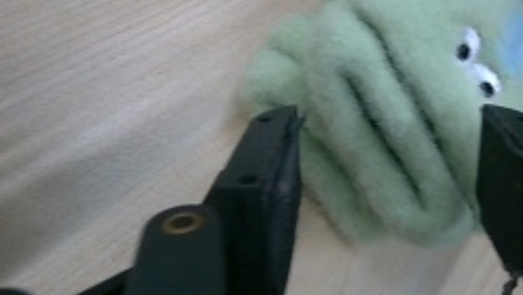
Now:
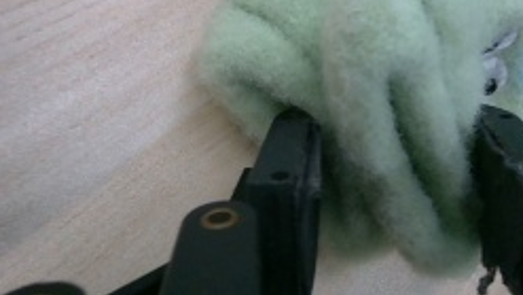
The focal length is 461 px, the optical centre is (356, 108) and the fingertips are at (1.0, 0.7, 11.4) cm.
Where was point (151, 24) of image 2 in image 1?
[202, 49]
